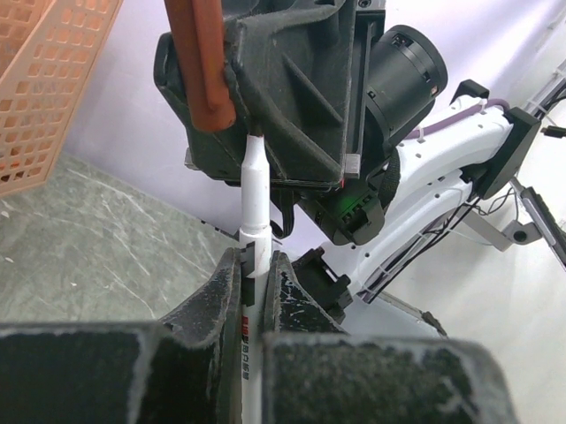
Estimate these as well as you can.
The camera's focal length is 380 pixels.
What depth would a depth sensor at the camera report for the spot at pixel (426, 171) in mm? Leave out the unit.
354
Tell me the distance between the camera and the spot at pixel (491, 350). (Unit: mm) Leave out the unit.
1289
Estimate how far the spot at pixel (0, 66) lies from the spot at pixel (491, 350) in the physical scene. (Unit: mm) Leave out the unit.
1485
